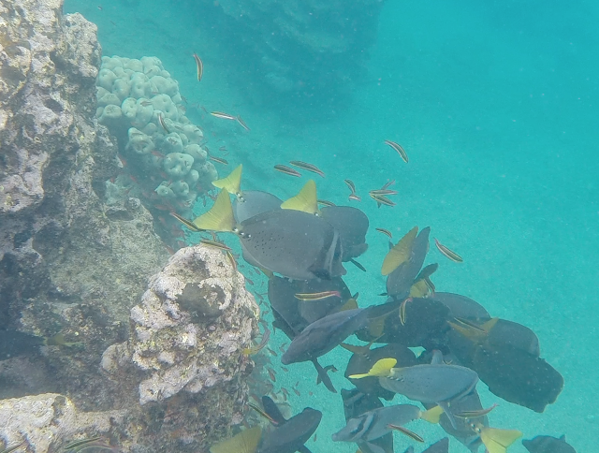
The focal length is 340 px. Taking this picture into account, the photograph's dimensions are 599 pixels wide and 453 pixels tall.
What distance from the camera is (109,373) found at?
2461mm

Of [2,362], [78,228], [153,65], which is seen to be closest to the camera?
[2,362]

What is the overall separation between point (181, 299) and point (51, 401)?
970 mm

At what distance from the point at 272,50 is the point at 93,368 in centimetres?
1662

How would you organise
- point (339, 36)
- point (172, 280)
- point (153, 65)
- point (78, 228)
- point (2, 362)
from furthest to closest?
point (339, 36), point (153, 65), point (78, 228), point (2, 362), point (172, 280)

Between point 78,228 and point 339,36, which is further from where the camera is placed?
point 339,36

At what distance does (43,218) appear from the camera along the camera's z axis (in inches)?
112

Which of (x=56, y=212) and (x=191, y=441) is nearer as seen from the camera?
(x=191, y=441)

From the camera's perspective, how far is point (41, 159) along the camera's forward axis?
2.56m

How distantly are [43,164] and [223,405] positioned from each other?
2.25 meters

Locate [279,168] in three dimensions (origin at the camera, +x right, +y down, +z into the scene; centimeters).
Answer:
(-29, -83, 483)

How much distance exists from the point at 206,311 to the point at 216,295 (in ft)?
0.39

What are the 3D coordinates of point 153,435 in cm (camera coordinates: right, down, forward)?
(-98, 141, 230)

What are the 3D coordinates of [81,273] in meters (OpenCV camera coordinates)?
(-2.07, 0.45, 3.24)

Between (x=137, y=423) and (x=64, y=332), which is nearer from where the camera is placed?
(x=137, y=423)

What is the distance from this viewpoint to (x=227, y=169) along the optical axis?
11.9 metres

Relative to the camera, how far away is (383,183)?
1513cm

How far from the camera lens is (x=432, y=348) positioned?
3104 mm

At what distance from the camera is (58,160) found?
2.81 metres

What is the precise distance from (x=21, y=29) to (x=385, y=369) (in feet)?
12.9

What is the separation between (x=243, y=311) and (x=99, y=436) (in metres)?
1.24

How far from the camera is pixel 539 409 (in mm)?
3088

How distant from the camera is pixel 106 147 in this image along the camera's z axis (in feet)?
13.9
